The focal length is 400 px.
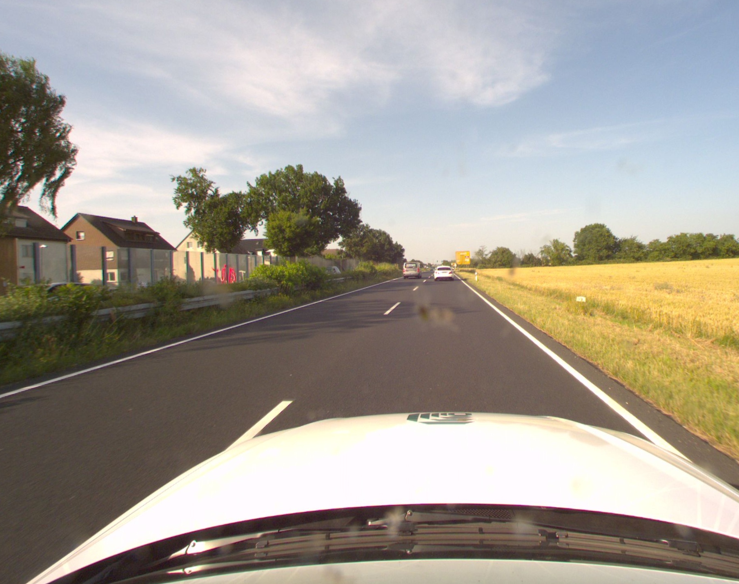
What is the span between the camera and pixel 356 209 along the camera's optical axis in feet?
250

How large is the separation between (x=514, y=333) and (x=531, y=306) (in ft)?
19.0

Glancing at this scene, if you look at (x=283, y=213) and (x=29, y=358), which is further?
(x=283, y=213)

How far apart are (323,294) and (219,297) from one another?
7870 millimetres

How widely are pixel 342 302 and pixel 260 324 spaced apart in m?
6.48

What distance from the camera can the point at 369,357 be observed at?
6847 millimetres

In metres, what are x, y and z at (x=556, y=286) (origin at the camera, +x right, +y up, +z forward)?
(13.24, 0.34, 26.33)

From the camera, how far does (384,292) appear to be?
76.8 ft

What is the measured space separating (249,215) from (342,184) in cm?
3075

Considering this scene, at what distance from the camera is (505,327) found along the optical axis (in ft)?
30.3

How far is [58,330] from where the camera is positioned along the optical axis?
8169 millimetres

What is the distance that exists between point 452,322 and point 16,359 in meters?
8.19

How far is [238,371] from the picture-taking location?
634cm

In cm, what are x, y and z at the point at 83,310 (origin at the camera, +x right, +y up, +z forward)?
(-532, -29, 860)

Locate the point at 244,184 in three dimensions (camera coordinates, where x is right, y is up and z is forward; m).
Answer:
(-21.12, 18.74, 72.41)

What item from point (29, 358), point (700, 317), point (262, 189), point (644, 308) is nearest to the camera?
point (29, 358)

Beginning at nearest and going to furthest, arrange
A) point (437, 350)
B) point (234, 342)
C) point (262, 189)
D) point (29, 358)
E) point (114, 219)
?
1. point (437, 350)
2. point (29, 358)
3. point (234, 342)
4. point (114, 219)
5. point (262, 189)

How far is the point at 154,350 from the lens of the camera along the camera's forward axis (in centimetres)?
832

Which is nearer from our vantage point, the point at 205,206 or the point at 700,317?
the point at 700,317

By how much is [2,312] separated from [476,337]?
8.13 metres

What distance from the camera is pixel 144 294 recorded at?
1063cm

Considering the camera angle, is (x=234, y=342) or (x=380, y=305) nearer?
(x=234, y=342)

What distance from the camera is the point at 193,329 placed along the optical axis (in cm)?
1054
